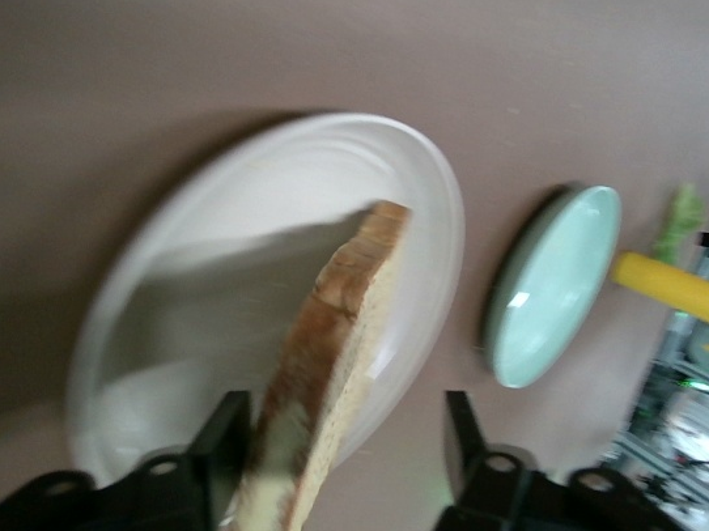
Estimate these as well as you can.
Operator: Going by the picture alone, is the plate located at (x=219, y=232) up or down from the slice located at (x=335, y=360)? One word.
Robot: Up
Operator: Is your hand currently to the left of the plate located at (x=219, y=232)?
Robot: No
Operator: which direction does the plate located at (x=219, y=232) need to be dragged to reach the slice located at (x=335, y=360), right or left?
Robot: Right
